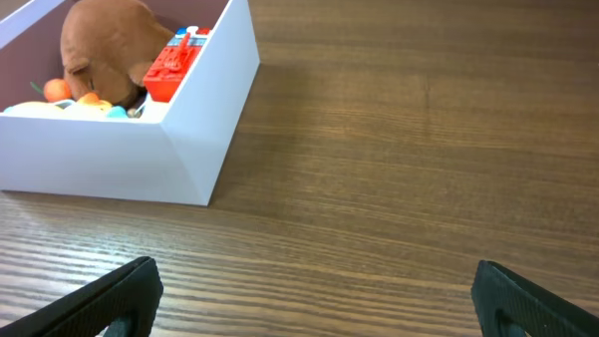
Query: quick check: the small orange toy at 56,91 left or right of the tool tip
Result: Left
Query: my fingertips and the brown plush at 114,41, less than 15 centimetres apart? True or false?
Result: False
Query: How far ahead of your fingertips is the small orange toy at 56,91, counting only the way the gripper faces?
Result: Approximately 0.201 metres
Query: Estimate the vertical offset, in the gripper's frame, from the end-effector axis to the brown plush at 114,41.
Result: 0.047 metres up
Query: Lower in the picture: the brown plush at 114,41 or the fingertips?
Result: The fingertips
